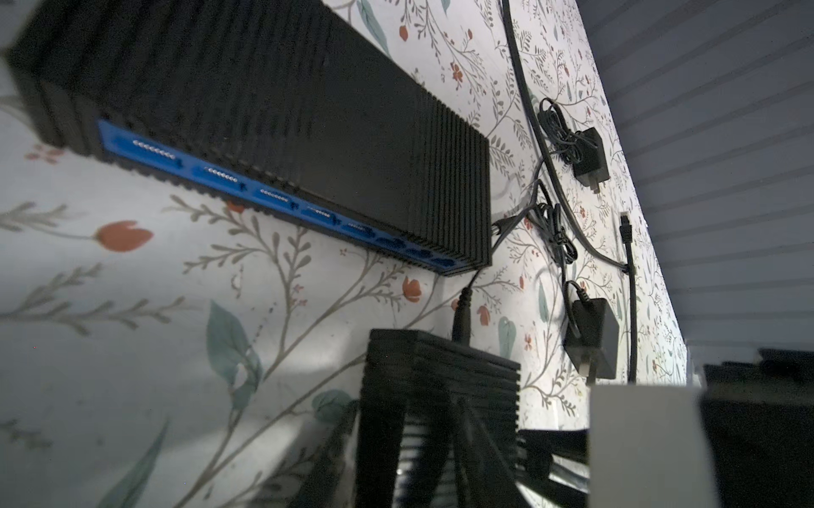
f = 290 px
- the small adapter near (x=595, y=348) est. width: 43 millimetres
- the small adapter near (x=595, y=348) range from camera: 208 millimetres
